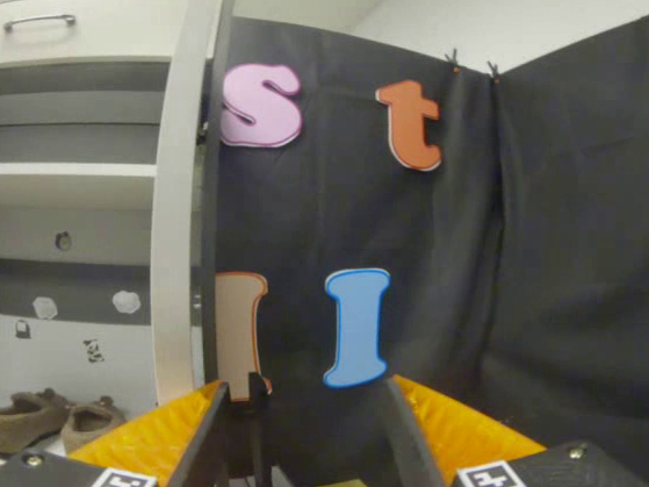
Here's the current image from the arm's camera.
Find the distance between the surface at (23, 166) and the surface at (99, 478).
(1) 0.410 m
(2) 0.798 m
(1)
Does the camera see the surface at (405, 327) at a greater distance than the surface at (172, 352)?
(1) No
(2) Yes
(2)
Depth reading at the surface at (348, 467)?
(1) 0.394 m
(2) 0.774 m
(2)
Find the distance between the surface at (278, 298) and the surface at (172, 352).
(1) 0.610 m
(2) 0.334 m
(1)
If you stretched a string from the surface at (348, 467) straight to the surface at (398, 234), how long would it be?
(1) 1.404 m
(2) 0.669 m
(2)
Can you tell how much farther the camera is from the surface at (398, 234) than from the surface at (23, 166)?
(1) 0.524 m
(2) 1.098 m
(1)
